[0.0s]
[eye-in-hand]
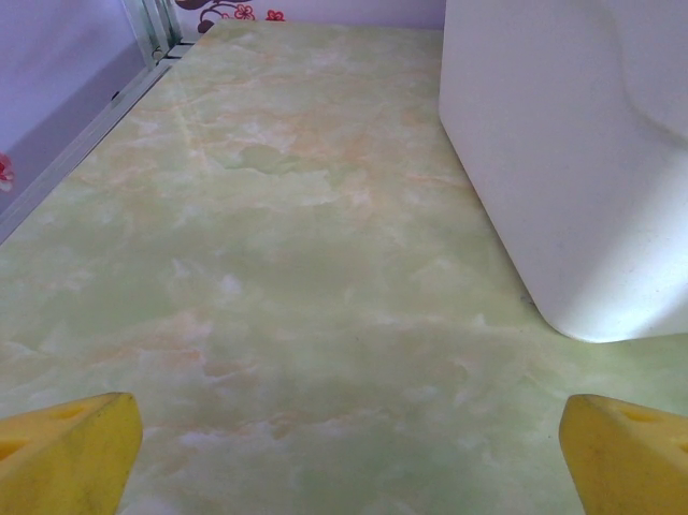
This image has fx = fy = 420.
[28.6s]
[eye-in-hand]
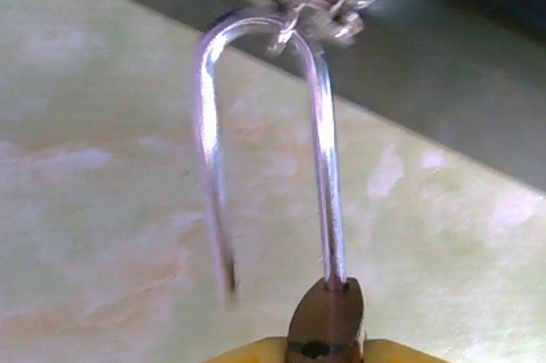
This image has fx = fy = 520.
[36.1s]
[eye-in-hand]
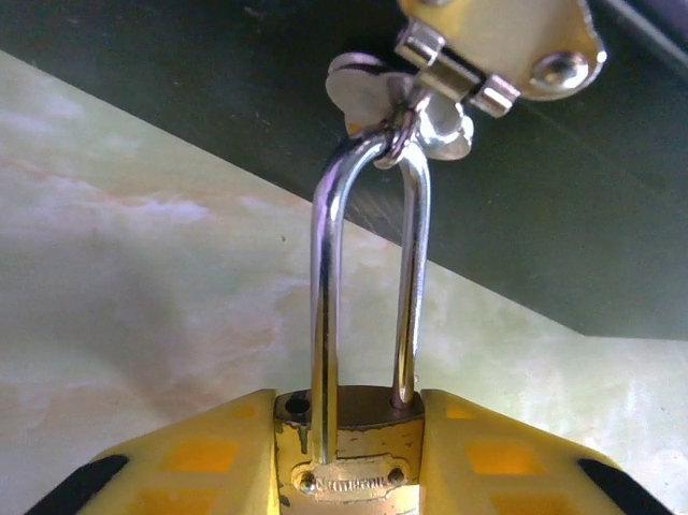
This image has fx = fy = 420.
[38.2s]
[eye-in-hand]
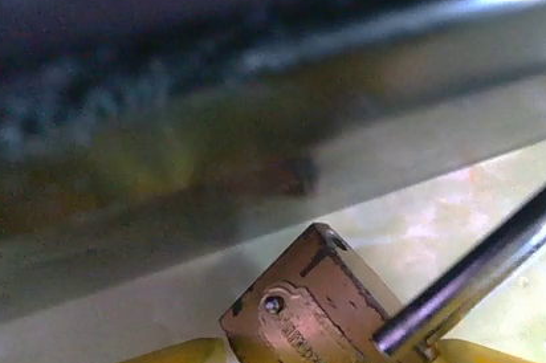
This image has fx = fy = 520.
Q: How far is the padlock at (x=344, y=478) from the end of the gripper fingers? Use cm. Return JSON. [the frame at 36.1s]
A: {"value_cm": 2.2}
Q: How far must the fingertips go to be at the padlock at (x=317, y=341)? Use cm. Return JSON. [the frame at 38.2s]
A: {"value_cm": 1.1}
